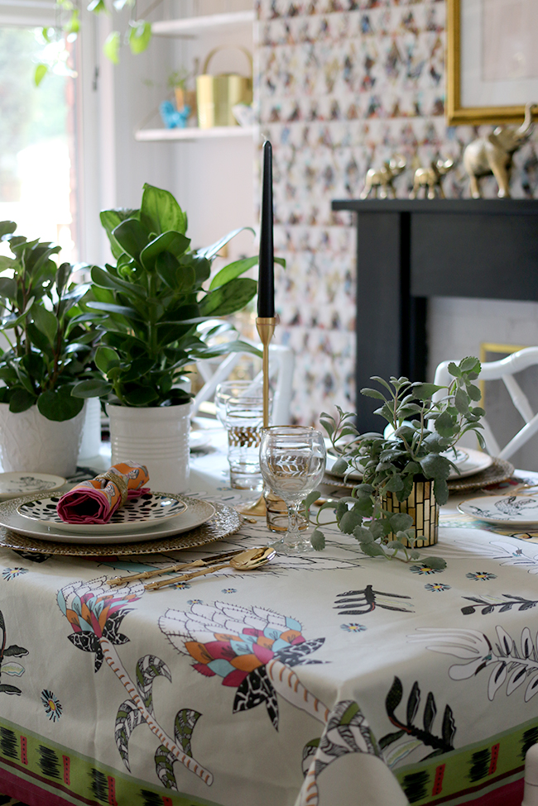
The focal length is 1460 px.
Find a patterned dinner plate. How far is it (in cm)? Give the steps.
Pixel: (119, 519)
Edge pixels: (20, 514), (185, 509)
Size in the image = √((185 - 20)² + (514 - 509)²) = 165 px
True size ≈ 22.0 cm
Depth = focal length · true size / size in the image = 1460 · 22.0 / 165 = 194.7 cm
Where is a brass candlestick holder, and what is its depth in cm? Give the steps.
Pixel: (266, 341)
Edge pixels: (256, 517), (267, 317)
Size in the image = √((267 - 256)² + (517 - 317)²) = 200 px
True size ≈ 27.7 cm
Depth = focal length · true size / size in the image = 1460 · 27.7 / 200 = 202.2 cm
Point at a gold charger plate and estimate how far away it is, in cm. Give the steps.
Pixel: (456, 484)
Edge pixels: (324, 484), (512, 474)
Size in the image = √((512 - 324)² + (484 - 474)²) = 188 px
True size ≈ 28.7 cm
Depth = focal length · true size / size in the image = 1460 · 28.7 / 188 = 222.9 cm
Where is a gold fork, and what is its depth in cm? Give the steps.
Pixel: (175, 567)
Edge pixels: (107, 582), (241, 550)
Size in the image = √((241 - 107)² + (582 - 550)²) = 138 px
True size ≈ 17.1 cm
Depth = focal length · true size / size in the image = 1460 · 17.1 / 138 = 180.9 cm
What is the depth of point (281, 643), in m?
1.600
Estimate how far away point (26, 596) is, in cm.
177.4
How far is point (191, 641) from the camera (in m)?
1.619
